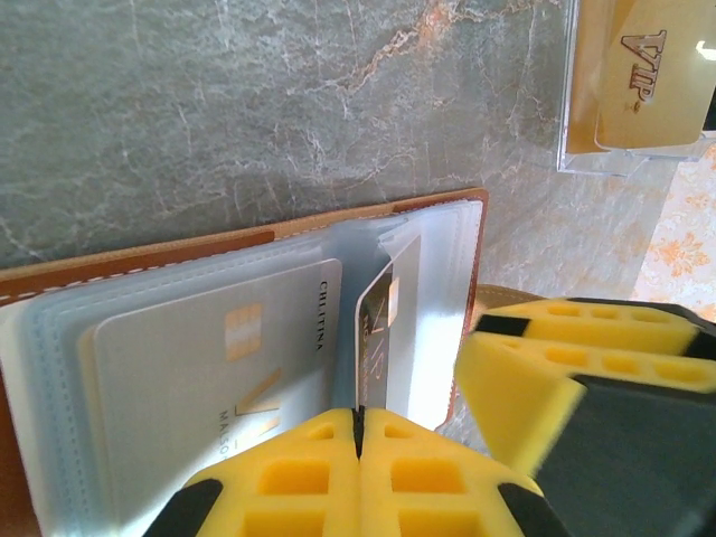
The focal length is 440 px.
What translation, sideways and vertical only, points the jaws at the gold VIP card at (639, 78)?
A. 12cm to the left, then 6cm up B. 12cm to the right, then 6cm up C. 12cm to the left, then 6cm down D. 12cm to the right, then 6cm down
B

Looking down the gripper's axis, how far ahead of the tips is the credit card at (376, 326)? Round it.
3cm

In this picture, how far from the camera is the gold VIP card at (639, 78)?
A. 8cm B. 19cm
B

